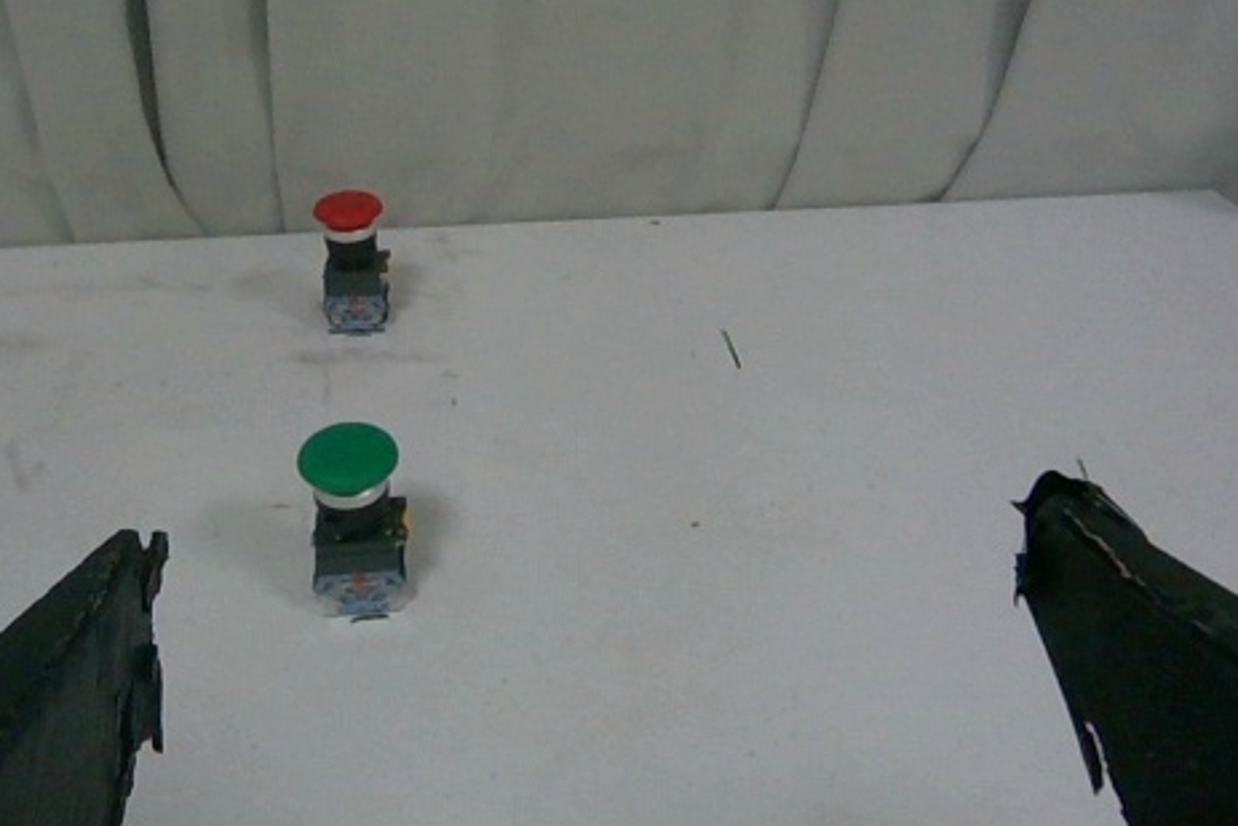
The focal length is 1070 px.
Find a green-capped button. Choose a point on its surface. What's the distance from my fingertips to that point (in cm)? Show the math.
Where the fingertips would meet: at (545, 535), depth ≈ 10.0 cm
Green-capped button: at (348, 458), depth ≈ 40.4 cm
Ahead = object depth − fingertip depth = 40.4 − 10.0 = 30.4 cm
Right of the fingertips ≈ -5.1 cm
Down from the fingertips ≈ 3.9 cm
Total distance = √(ahead² + right² + down²) = √(30.4² + (-5.1)² + 3.9²) = 31.1 cm
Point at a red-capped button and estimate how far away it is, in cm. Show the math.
Position in the image: (348, 209)
Edge pixels: (314, 211), (381, 211)
Apparent size = 381 − 314 = 67 px
Real size ≈ 3.7 cm
Depth = focal length × real size ÷ apparent size = 1070 × 3.7 ÷ 67 = 59.1 cm
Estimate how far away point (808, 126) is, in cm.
68.5
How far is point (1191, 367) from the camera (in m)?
0.565
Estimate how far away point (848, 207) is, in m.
0.730
